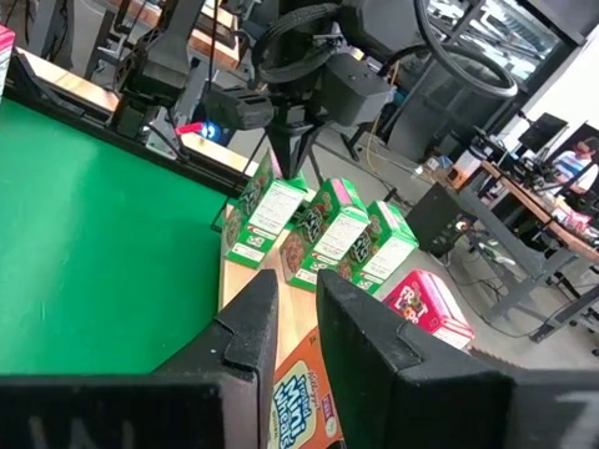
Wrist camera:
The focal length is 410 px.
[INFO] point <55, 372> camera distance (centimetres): 30.1
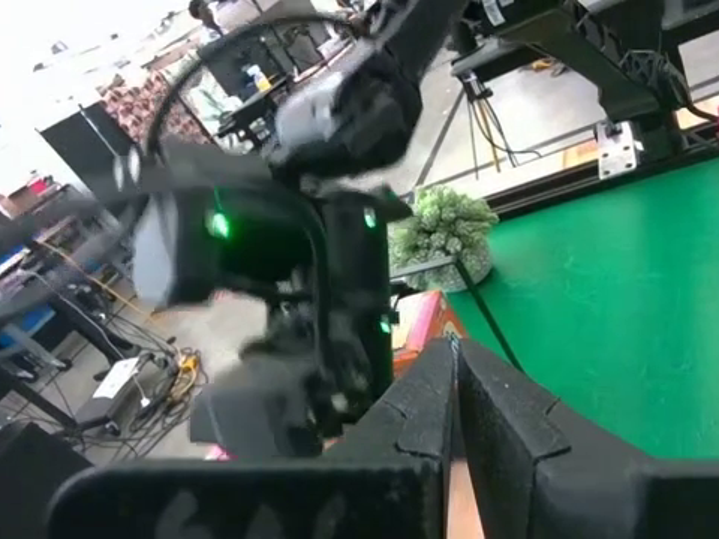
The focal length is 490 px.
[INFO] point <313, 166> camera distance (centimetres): 25.3
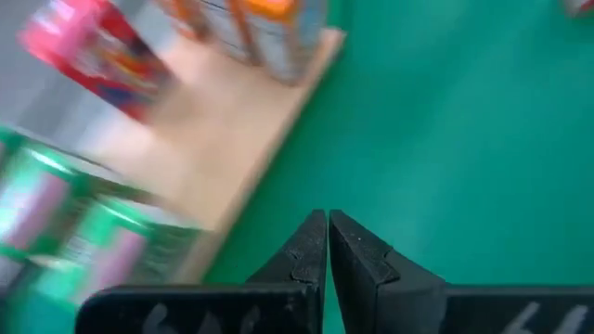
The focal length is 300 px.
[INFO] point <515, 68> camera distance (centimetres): 38.3
